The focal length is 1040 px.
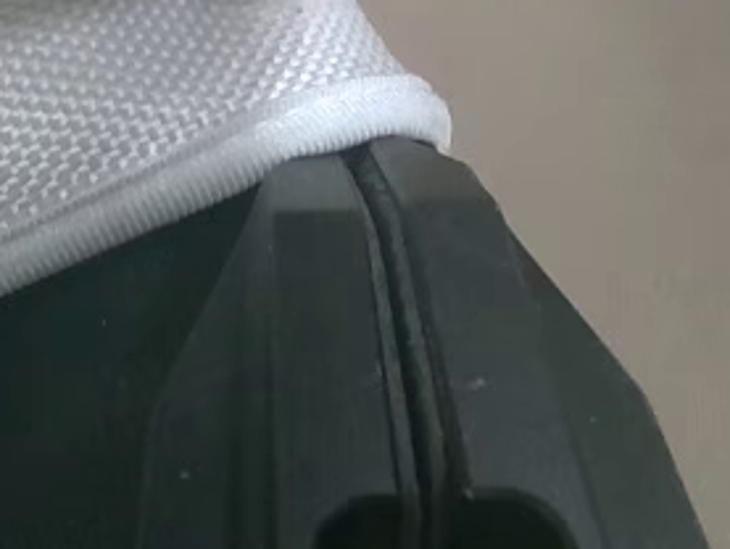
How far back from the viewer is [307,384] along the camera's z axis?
6.4cm

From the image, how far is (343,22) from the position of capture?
0.319ft

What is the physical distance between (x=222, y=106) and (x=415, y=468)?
0.04 metres

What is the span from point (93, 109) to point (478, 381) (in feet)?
0.15

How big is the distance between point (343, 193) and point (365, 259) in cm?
1.1

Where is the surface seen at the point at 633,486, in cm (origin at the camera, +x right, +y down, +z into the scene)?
(1.5, 1.2, 6.3)

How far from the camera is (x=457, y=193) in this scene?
80mm

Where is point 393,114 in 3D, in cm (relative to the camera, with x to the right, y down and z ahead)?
(0.3, -1.5, 9.5)

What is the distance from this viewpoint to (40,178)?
3.52 inches

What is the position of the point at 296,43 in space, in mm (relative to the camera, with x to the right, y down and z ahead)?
(-6, -21, 94)

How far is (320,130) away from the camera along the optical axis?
0.09 meters

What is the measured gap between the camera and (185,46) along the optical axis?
9.3cm

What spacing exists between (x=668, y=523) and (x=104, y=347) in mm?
49

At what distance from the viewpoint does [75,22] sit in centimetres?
9.0

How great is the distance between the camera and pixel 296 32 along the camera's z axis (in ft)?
0.31

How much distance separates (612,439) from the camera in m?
0.07
